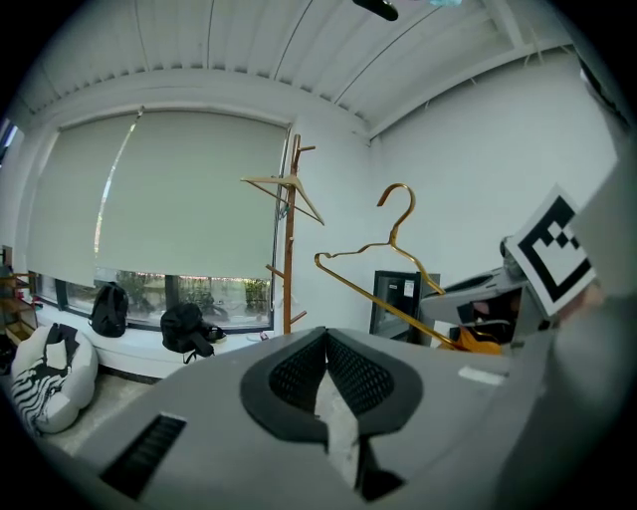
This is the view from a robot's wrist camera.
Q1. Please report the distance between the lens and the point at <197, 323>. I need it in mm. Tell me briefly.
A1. The point at <197, 323> is at a depth of 862 millimeters.

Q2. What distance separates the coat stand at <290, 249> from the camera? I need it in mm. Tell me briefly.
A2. In this image, the depth of the coat stand at <290, 249> is roughly 601 millimeters.

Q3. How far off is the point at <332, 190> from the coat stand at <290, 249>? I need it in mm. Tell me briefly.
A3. The 3D distance between the coat stand at <290, 249> and the point at <332, 190> comes to 995 millimeters.

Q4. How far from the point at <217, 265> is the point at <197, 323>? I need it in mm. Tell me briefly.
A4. Measured point to point, the point at <197, 323> and the point at <217, 265> are 470 millimeters apart.

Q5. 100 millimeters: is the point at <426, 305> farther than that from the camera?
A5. Yes

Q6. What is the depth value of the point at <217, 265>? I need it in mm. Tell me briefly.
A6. Relative to the camera, the point at <217, 265> sits at a depth of 1069 millimeters.

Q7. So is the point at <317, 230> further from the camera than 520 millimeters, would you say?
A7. Yes

